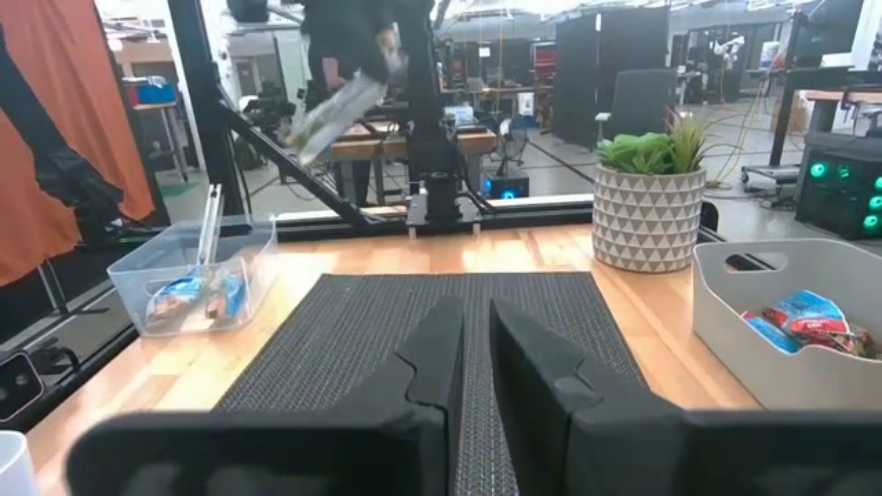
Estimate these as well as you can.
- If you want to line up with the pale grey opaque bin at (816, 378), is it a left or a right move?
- right
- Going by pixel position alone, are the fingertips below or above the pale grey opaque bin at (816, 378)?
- above
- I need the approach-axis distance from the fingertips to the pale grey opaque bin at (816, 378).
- 135 mm
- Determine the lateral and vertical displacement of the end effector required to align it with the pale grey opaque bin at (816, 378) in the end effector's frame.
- right: 226 mm / down: 119 mm
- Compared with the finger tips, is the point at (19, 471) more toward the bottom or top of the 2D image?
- bottom
